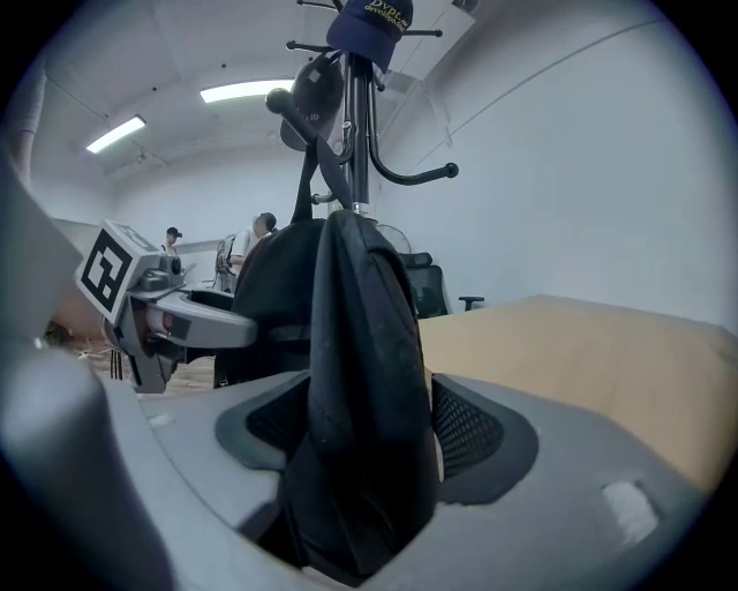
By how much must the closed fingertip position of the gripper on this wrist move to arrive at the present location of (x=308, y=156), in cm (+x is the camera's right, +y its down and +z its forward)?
(-5.1, -17.9, 2.9)

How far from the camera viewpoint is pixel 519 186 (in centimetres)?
76.7

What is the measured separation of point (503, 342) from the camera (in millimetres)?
327

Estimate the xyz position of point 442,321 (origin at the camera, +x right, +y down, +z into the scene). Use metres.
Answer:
(0.213, 0.094, 0.491)

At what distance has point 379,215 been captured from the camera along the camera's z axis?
9.351ft

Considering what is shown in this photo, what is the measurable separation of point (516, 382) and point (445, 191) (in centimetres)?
164.2

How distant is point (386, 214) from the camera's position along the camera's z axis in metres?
2.589

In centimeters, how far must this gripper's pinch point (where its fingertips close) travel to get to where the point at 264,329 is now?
10.1

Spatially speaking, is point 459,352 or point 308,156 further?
point 459,352

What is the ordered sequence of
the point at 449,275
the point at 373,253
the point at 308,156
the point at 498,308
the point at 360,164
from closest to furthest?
1. the point at 373,253
2. the point at 308,156
3. the point at 360,164
4. the point at 498,308
5. the point at 449,275

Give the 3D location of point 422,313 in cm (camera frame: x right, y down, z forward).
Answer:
(45.5, 20.5, 147.1)

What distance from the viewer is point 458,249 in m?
1.336

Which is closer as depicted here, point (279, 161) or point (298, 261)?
point (298, 261)

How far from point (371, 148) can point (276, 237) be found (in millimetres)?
166

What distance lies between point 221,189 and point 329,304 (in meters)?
3.449

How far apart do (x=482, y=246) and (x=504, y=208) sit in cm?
30.4

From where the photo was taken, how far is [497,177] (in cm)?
89.2

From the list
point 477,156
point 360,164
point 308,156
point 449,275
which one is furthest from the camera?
point 449,275

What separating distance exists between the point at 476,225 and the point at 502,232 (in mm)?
226

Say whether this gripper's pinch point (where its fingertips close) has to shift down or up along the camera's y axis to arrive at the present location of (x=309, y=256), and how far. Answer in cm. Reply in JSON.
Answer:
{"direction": "up", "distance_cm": 8.2}

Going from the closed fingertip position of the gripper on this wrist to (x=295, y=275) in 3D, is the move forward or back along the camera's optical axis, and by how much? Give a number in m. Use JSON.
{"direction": "forward", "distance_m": 0.040}

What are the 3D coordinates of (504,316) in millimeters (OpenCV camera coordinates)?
(439, 88, 484)

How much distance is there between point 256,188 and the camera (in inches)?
87.69

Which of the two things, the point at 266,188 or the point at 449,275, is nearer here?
the point at 449,275

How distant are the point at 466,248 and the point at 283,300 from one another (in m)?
1.433

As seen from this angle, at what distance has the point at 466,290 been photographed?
50.62 inches

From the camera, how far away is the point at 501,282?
994mm
